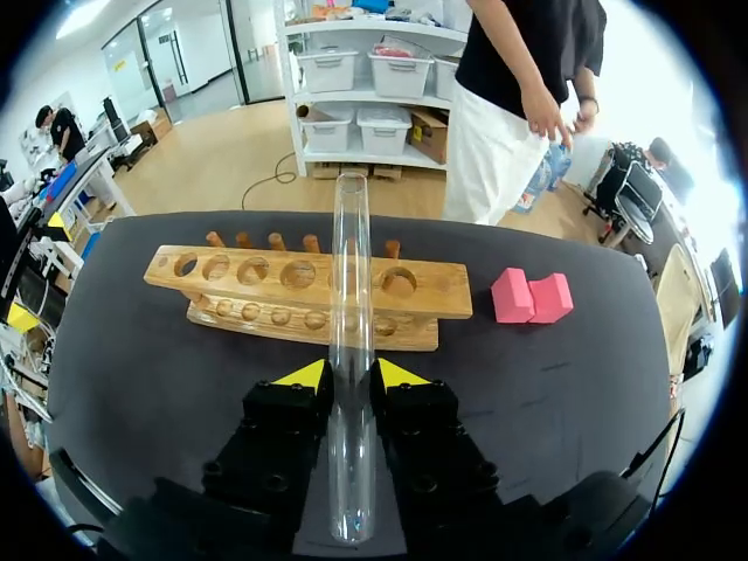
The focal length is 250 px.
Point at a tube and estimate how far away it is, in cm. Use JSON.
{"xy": [352, 427], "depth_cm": 9.4}
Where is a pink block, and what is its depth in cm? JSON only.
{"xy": [512, 298], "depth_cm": 19.3}
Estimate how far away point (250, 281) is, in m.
0.15
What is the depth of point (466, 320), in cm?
21.8
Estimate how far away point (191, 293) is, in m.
0.18
